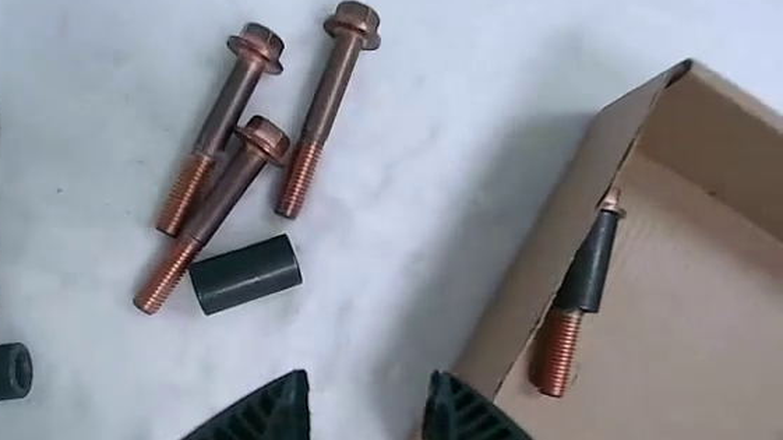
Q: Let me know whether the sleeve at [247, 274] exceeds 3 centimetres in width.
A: nope
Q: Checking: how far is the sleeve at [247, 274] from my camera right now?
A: 20.8 centimetres
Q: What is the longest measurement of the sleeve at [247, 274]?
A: 3.5 centimetres
